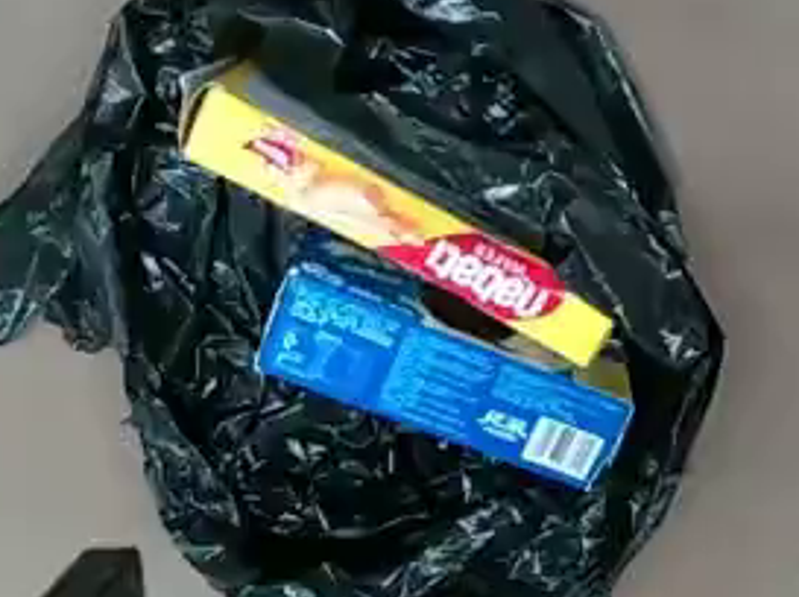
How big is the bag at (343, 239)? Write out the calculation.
True span ≈ 36.1 cm
Endpoints: (119, 15), (643, 539)
Span in the image = √((643 - 119)² + (539 - 15)²) = 741 px
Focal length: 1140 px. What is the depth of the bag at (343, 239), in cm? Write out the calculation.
Distance from the camera = focal length · true span / span in the image = 1140 · 36.1 / 741 = 55.5 cm
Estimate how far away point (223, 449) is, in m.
0.598
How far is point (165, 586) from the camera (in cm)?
64.6
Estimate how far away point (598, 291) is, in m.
0.492
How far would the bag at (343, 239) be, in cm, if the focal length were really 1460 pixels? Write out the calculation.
Distance from the camera = focal length · true span / span in the image = 1460 · 36.1 / 741 = 71.1 cm
